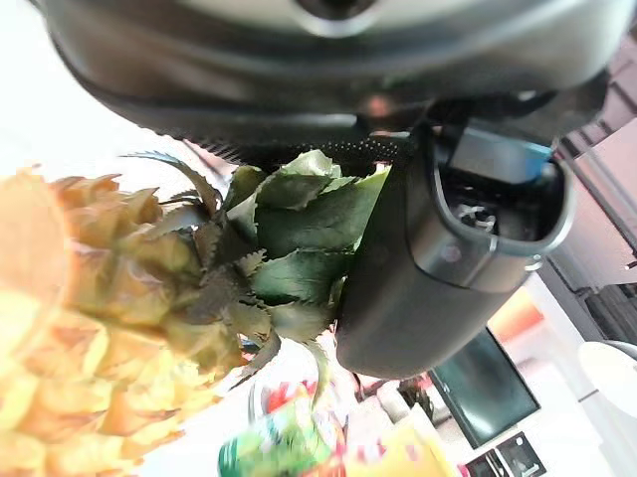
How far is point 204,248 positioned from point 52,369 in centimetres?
3.9

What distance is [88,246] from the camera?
6.8 centimetres

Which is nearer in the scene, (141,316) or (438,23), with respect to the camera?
(438,23)

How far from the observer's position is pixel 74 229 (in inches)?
2.69

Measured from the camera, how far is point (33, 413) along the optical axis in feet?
0.20

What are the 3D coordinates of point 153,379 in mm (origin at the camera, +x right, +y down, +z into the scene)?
(-45, 32, 76)

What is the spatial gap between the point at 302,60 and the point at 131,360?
0.243 ft

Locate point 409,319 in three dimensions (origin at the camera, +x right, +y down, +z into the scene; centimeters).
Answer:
(1.7, 1.6, 6.8)

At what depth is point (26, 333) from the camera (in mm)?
60

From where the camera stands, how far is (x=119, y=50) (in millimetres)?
43

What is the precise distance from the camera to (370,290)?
70 millimetres

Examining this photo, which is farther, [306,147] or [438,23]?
[306,147]

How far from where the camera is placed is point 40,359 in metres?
0.06

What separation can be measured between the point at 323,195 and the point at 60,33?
0.187ft

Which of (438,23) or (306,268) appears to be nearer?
(438,23)

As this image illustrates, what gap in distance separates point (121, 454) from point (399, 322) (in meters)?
0.08

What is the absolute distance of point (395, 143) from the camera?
62mm

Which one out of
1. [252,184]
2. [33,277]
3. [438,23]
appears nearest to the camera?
[438,23]

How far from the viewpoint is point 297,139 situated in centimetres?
6.1

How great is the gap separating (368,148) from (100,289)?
2.64 inches

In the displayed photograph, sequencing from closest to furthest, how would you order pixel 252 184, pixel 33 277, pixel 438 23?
pixel 438 23 < pixel 33 277 < pixel 252 184

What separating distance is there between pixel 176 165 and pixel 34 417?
7.7 centimetres

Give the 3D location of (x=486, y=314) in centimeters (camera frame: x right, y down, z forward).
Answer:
(3.3, 1.4, 6.4)
